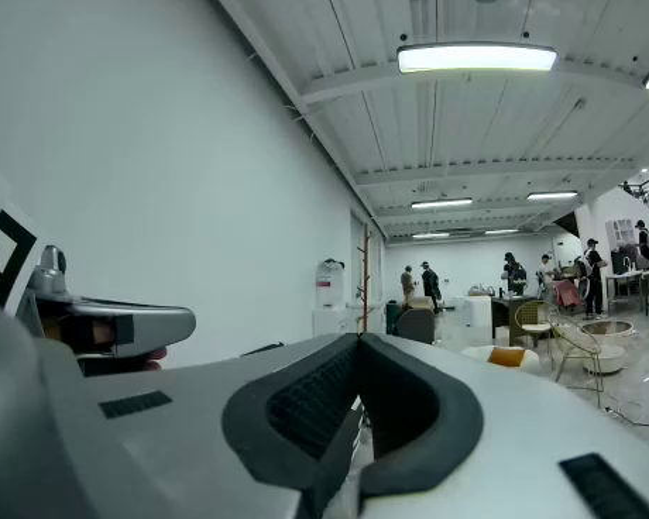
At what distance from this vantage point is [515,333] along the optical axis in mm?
2261

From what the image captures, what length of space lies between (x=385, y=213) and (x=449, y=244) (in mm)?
1905

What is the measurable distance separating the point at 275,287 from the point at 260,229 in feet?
1.51

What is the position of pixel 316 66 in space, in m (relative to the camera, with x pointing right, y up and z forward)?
(-0.132, 1.701, 1.467)

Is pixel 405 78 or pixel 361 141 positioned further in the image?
pixel 361 141

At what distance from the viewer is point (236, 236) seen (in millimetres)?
1335

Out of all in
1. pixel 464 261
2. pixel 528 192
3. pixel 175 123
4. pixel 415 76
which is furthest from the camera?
pixel 464 261

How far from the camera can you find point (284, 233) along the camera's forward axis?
6.000 ft

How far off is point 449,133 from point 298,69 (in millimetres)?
1953

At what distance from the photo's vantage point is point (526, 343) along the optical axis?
2.31 meters

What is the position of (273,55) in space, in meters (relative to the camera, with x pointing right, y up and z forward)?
(-0.464, 1.536, 1.213)

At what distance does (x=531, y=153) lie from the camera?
2.07m

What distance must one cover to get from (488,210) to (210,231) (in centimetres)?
531.1

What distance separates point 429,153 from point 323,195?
1678 mm

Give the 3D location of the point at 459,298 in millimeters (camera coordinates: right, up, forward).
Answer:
(3327, -1065, 4710)

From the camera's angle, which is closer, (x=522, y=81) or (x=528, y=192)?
(x=522, y=81)

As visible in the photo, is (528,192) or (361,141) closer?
(361,141)

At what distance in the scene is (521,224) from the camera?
3789 millimetres

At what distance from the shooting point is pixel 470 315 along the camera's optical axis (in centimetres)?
414.4

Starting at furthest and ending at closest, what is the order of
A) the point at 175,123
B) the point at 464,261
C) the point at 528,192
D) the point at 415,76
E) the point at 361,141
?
the point at 464,261
the point at 528,192
the point at 361,141
the point at 415,76
the point at 175,123

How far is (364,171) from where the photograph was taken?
330.8 cm

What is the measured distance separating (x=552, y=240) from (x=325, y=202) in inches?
236.68

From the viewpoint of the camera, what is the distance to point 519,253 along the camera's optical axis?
4.11 meters
